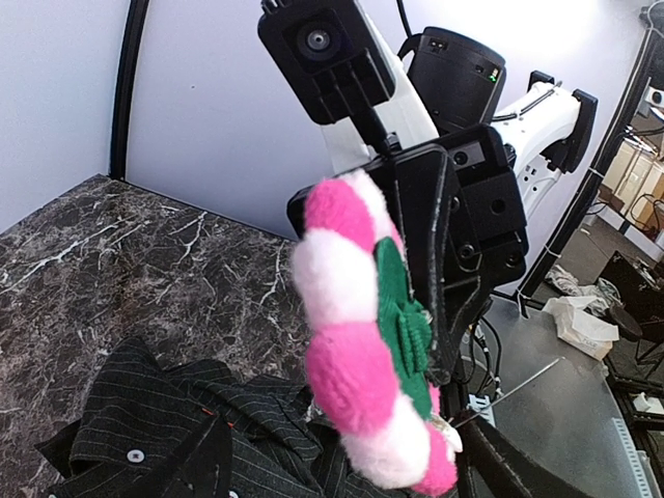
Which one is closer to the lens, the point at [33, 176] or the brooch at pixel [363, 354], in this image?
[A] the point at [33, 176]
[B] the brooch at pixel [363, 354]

B

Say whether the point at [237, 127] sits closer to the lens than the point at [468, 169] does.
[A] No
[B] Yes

A

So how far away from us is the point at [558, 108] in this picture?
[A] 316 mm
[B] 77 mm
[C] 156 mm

A

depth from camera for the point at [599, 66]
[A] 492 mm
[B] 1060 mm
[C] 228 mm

A

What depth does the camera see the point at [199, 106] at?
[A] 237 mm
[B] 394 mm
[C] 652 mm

C

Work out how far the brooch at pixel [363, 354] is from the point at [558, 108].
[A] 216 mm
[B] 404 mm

B

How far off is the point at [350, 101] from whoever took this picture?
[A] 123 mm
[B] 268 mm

A

